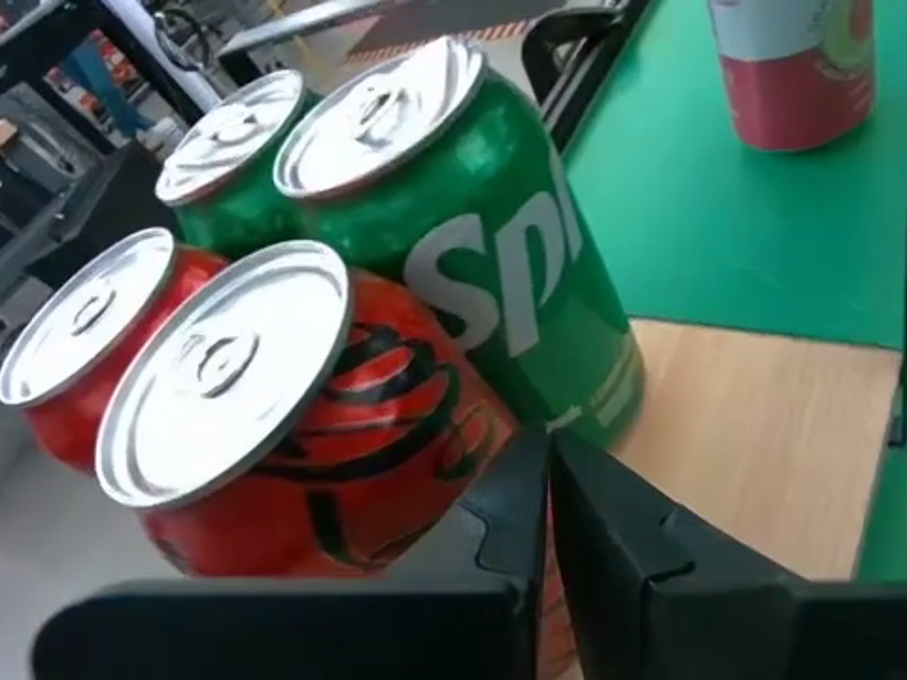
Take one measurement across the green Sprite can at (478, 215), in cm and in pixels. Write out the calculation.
True size: about 11.7 cm
Opposite edges: (335, 91), (640, 356)
Size in the image = sqrt((640 - 335)^2 + (356 - 91)^2) = 404 px
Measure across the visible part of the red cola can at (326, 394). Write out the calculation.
True size: about 5.9 cm
Opposite edges: (166, 555), (418, 302)
Size in the image = sqrt((418 - 166)^2 + (555 - 302)^2) = 357 px
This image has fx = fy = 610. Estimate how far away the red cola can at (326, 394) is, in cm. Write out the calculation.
Distance from the camera = focal length * true size / size in the image = 610 * 5.9 / 357 = 10.1 cm
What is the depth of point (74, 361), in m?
0.135
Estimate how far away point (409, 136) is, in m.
0.123
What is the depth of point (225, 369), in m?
0.102
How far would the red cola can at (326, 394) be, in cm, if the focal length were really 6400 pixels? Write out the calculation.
Distance from the camera = focal length * true size / size in the image = 6400 * 5.9 / 357 = 105.8 cm
